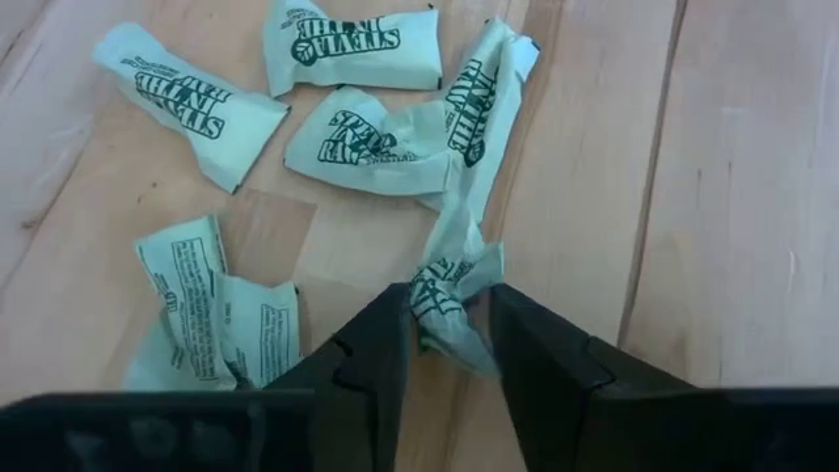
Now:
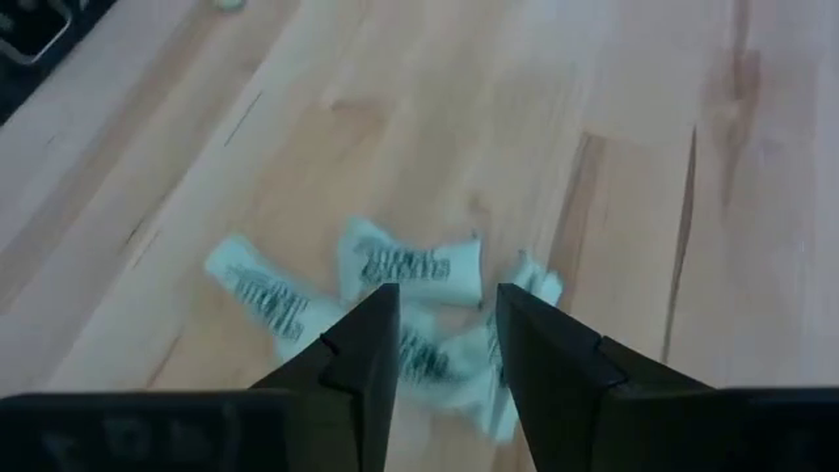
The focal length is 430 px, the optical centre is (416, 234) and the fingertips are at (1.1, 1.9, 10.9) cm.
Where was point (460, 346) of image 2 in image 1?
[411, 124]
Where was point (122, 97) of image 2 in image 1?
out of view
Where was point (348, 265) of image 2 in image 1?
[274, 46]
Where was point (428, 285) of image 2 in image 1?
[374, 61]
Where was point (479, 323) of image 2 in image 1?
[436, 98]
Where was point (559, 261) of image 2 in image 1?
[534, 27]
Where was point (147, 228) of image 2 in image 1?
[29, 40]
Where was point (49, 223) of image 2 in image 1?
out of view
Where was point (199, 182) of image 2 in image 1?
out of view
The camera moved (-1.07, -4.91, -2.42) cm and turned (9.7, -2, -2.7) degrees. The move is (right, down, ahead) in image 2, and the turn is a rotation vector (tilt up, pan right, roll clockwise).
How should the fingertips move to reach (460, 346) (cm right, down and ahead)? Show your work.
In image 1: (411, 124)
Lens distortion: small
Without the rotation = (411, 124) rotated by (-9.7, 2, 2.7) degrees = (429, 199)
Shift in y = 199 - 346 = -147 px
Pixels from centre = 199 - 234 = -35 px
Depth = (focal length · move down - pixels from centre · move ahead) / shift = (430 · (-4.91) - (-35) · (-2.42)) / (-147) = (-2111.3 - 84.7) / (-147) = -2196 / (-147) = 14.9 cm
Right of the camera = (x - centre x) · depth / focal length = (460 - 416) · 14.9 / 430 = 1.5 cm
Down from the camera = (y - centre y) · depth / focal length = (346 - 234) · 14.9 / 430 = 3.9 cm
Offset = (right, down, depth) - fingertips = (1.5, 3.9, 14.9) - (1.1, 1.9, 10.9) = (0.4, 2.0, 4.0) cm
If I closed now, would that point be between the fingertips? no
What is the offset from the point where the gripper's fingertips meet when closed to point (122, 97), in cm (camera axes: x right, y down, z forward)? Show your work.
In image 1: out of view, so can't triangulate
Depth ≈ 24.4 cm
Right of the camera ≈ -16.9 cm
Down from the camera ≈ -7.9 cm
Offset = (right, down, depth) - fingertips = (-16.9, -7.9, 24.4) - (1.1, 1.9, 10.9) = (-18.0, -9.8, 13.5) cm
If I closed now, would that point be between the fingertips? no
